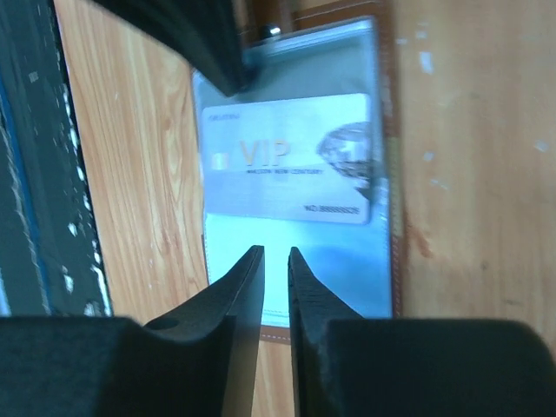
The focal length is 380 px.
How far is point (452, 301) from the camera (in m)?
0.16
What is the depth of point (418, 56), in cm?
15.1
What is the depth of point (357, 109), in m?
0.15
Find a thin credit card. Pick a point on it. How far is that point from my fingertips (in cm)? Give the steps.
Where the fingertips would meet: at (273, 255), depth ≈ 14.9 cm
Thin credit card: at (285, 147), depth ≈ 16.9 cm
Forward = object depth - fingertip depth = 16.9 - 14.9 = 2.0 cm
Right of the fingertips ≈ 0.4 cm
Down from the fingertips ≈ -4.6 cm
Total distance = √(forward² + right² + down²) = √(2.0² + 0.4² + (-4.6)²) = 5.0 cm
